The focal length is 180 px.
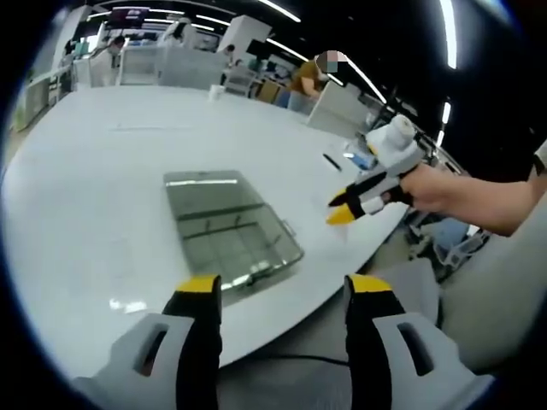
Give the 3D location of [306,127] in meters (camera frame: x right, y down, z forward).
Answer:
(0.164, -0.466, 1.121)

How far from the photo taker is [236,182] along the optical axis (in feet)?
1.197

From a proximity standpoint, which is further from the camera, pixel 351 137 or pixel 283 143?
pixel 351 137

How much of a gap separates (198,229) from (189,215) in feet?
0.098

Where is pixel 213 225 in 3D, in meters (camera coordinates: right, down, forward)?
(-0.108, 0.043, 0.273)

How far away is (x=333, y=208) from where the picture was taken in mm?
499

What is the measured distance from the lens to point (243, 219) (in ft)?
1.013

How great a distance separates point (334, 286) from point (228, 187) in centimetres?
27.8

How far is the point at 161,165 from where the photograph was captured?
1.078ft

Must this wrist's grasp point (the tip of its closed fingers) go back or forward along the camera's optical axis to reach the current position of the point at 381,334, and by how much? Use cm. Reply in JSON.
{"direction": "back", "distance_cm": 7.4}

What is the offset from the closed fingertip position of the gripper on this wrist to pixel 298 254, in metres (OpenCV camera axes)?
(0.029, 0.035, 0.145)

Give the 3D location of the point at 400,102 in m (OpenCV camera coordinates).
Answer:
(3.072, -2.500, 3.449)

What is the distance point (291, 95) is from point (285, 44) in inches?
169.55

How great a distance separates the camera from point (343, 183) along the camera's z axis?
2.229 ft

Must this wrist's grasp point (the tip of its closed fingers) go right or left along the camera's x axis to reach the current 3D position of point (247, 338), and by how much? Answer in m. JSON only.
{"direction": "left", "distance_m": 0.041}

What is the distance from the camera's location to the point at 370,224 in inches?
21.23

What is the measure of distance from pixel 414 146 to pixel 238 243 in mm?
306

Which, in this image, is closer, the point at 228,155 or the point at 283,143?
the point at 228,155

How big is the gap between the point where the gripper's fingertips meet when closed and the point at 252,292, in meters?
0.143

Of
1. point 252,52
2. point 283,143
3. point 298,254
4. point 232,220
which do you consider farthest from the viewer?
point 252,52

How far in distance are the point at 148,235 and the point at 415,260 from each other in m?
0.440

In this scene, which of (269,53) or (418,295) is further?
(269,53)

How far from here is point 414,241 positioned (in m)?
2.259

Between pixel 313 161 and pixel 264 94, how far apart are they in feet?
13.336

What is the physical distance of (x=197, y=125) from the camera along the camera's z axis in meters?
0.528

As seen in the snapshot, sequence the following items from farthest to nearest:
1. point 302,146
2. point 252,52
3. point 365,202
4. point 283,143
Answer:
point 252,52
point 302,146
point 283,143
point 365,202

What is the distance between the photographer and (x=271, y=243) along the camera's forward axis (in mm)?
314
